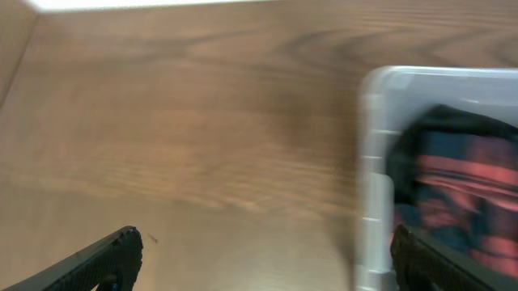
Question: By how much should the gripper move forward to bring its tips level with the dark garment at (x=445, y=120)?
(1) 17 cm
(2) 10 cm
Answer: 1

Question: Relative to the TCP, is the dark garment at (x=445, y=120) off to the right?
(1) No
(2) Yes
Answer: 2

